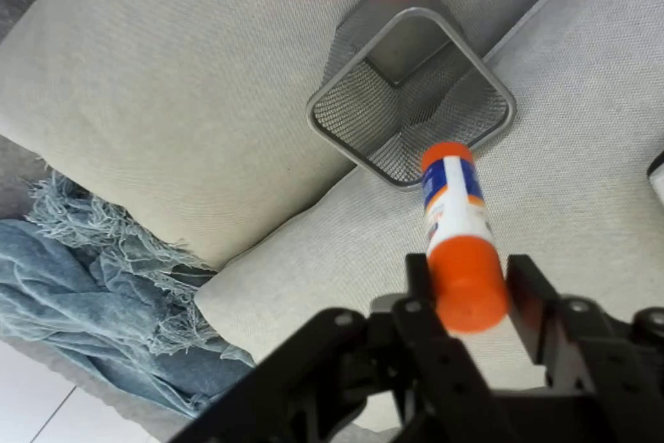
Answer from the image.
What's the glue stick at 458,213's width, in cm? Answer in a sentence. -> The real-world width of the glue stick at 458,213 is close to 2.5 centimetres.
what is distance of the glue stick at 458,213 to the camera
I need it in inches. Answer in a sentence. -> The estimated depth of the glue stick at 458,213 from the camera is 7.4 inches.
